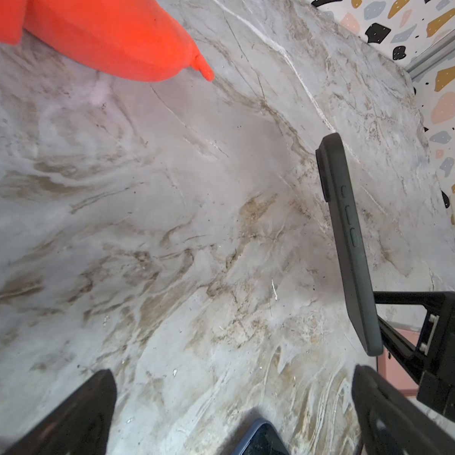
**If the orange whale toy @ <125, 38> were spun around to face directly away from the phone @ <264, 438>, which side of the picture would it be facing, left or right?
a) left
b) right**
a

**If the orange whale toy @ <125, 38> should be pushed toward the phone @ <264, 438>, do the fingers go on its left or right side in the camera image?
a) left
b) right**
a

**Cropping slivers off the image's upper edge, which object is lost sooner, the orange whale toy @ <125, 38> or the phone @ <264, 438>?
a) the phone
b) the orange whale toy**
b

